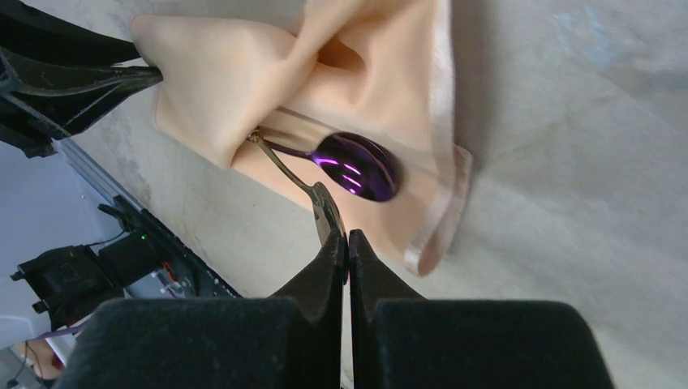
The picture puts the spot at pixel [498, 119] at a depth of one hundred forty-two millimetres.
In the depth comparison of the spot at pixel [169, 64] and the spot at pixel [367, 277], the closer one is the spot at pixel [367, 277].
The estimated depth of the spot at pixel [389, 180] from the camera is one hundred seventy-one millimetres.
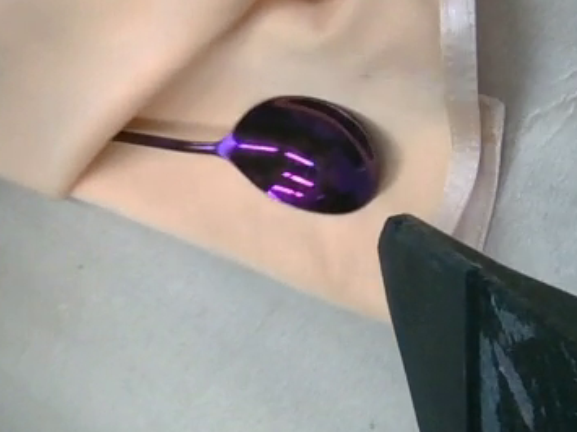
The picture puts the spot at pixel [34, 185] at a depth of two hundred ninety-one millimetres.
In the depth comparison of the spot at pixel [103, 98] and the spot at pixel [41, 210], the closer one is the spot at pixel [103, 98].
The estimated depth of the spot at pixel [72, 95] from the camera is two hundred forty-nine millimetres.
